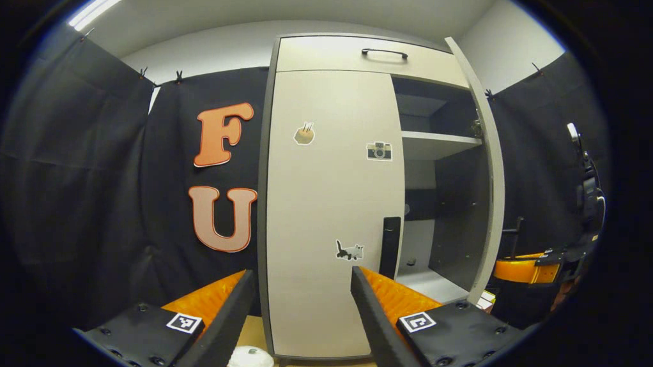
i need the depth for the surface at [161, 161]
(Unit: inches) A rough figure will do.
Roughly 28 in
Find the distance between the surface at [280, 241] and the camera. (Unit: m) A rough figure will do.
Roughly 0.36 m
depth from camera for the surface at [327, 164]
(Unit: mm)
Roughly 368 mm
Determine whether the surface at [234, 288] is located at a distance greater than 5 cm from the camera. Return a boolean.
True
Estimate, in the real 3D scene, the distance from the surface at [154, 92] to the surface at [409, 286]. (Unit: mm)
Roughly 1564 mm
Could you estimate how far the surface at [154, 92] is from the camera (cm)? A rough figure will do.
Roughly 74 cm
